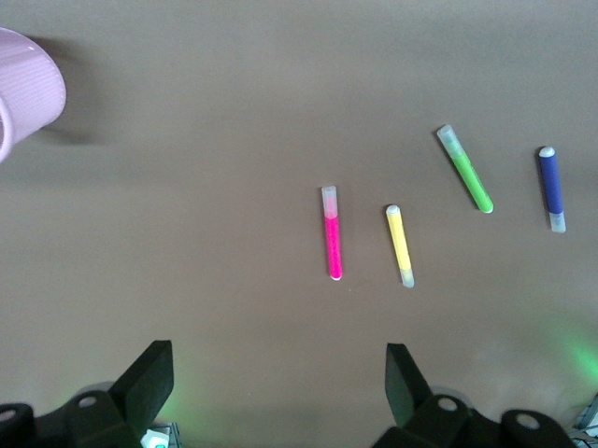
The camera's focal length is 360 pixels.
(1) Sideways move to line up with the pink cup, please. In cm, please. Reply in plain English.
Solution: With respect to the gripper tips, the lateral displacement of the pink cup is 19.4 cm to the left.
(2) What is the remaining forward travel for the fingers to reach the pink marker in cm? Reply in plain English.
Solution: The along-axis distance from the fingertips to the pink marker works out to 26.9 cm.
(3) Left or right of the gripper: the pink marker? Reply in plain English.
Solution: In the photo, the pink marker is found to the right of the gripper.
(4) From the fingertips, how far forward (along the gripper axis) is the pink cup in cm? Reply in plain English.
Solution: Depth-wise, along the approach, the pink cup lies in front of the fingers by 11.4 cm.
